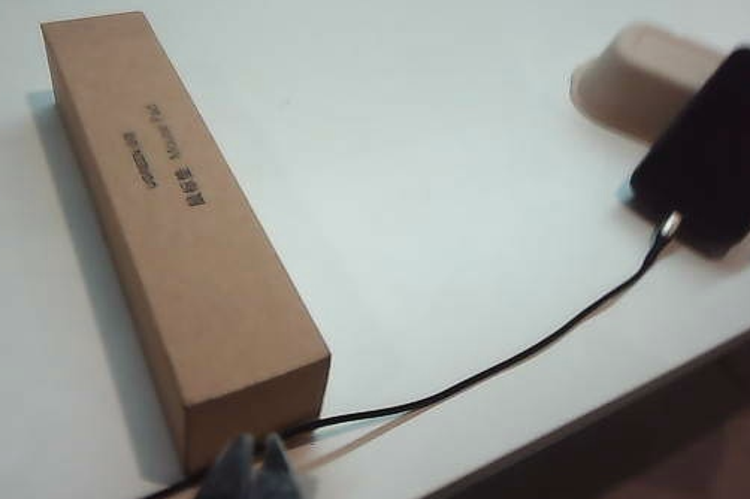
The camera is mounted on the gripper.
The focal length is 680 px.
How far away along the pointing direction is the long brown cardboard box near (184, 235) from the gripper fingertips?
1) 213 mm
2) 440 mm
1) 213 mm
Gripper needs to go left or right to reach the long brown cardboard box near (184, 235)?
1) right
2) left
2) left
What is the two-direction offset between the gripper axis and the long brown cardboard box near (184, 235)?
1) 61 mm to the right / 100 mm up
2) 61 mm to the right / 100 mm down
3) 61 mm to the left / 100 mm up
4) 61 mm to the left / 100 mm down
4) 61 mm to the left / 100 mm down
